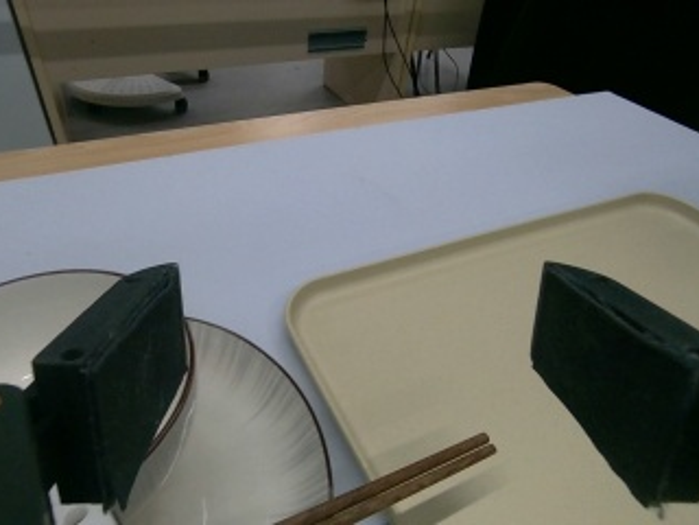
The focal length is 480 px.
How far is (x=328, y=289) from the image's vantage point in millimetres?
309

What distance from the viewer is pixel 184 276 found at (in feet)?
1.015

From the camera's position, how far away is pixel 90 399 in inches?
2.45

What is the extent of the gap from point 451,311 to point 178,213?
21.7 centimetres

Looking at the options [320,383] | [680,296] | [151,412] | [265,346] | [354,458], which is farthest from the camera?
[680,296]

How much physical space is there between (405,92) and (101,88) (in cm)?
109.0

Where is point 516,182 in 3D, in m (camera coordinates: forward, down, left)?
(0.454, -0.074, -0.154)

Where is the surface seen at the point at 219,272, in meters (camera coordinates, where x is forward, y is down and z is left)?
(0.317, 0.007, 0.089)

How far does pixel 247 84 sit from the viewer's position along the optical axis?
2.025m

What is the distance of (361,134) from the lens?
1.642ft

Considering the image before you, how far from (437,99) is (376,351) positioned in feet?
1.490

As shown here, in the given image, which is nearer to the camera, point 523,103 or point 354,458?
point 354,458

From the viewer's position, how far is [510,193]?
1.431ft

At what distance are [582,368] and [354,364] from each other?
18.9cm

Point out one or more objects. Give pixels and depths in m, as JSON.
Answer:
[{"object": "tray", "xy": [459, 329], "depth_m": 0.301}, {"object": "chopsticks", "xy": [394, 488], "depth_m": 0.192}]

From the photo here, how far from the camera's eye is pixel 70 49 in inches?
44.56

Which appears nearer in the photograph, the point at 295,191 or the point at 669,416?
the point at 669,416

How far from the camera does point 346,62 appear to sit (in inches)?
75.37
